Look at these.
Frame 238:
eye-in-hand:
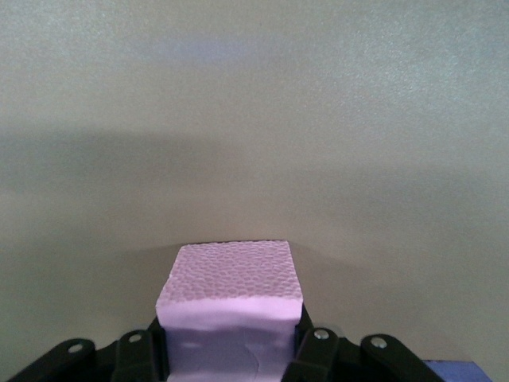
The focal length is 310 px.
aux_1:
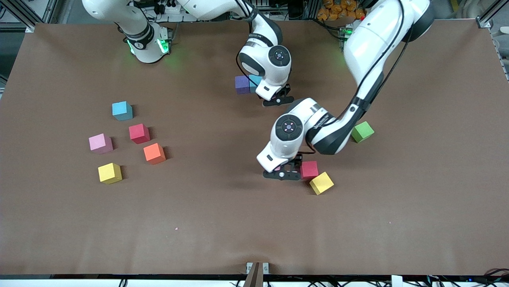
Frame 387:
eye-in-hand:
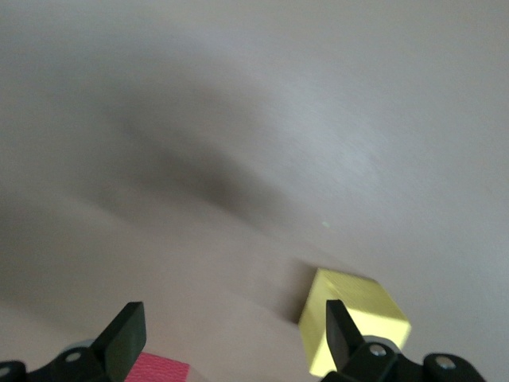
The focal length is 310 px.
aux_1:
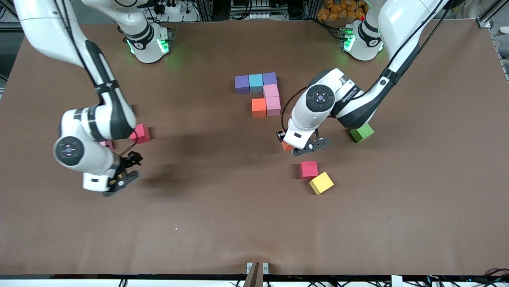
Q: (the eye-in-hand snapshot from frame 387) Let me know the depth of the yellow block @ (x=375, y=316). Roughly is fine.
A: I'd estimate 223 mm.
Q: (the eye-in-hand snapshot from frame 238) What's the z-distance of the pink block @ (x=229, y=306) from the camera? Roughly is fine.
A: 117 mm from the camera.
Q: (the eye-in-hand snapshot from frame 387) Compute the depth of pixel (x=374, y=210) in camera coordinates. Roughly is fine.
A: Looks like 260 mm.
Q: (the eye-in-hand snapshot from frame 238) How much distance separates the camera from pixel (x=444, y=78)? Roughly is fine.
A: I'd estimate 153 mm.
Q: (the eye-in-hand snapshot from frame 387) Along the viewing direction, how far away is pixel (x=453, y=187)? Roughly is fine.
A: Roughly 255 mm.
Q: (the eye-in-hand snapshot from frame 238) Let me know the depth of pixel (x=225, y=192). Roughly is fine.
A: Approximately 169 mm.
